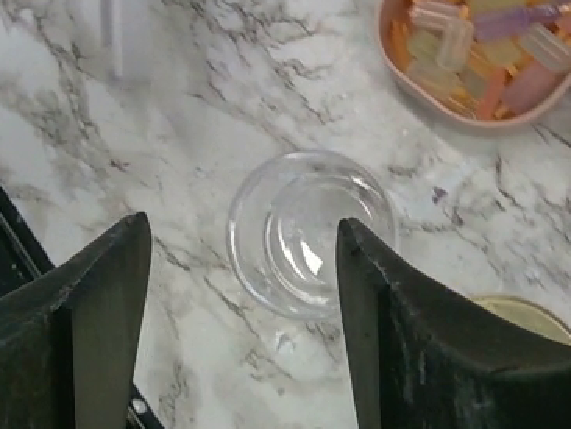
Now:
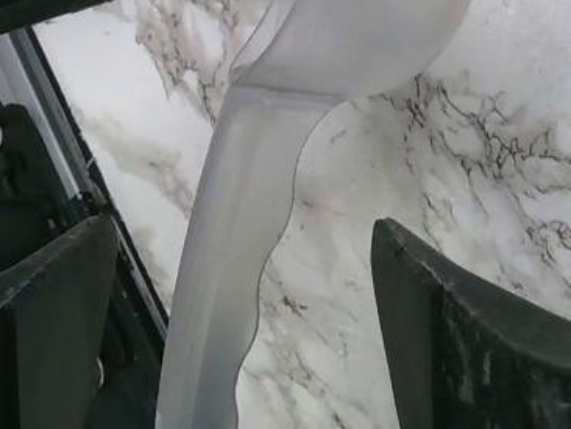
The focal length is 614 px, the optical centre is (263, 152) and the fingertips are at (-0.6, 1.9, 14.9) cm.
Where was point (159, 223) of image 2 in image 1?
[3, 132]
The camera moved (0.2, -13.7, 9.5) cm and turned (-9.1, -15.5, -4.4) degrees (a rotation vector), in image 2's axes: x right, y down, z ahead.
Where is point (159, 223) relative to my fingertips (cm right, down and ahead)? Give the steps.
In image 1: (3, 132)
Lens distortion: small
Without the rotation = (3, 132) rotated by (9.1, 15.5, 4.4) degrees = (186, 25)
Parallax in y = 25 - 223 = -198 px
Pixels from centre = 25 - 152 = -127 px
Depth = (focal length * move down - pixels from centre * move ahead) / parallax = (614 * (-13.7) - (-127) * 9.5) / (-198) = (-8411.8 - (-1206.5)) / (-198) = -7205.3 / (-198) = 36.4 cm
Right of the camera = (x - centre x) * depth / focal length = (159 - 263) * 36.4 / 614 = -6.2 cm
Down from the camera = (y - centre y) * depth / focal length = (223 - 152) * 36.4 / 614 = 4.2 cm
From the fingertips = (right, down, depth) - fingertips = (-6.2, 4.2, 36.4) - (-0.6, 1.9, 14.9) = (-5.6, 2.3, 21.5) cm
If I closed now, would that point be between the fingertips? no
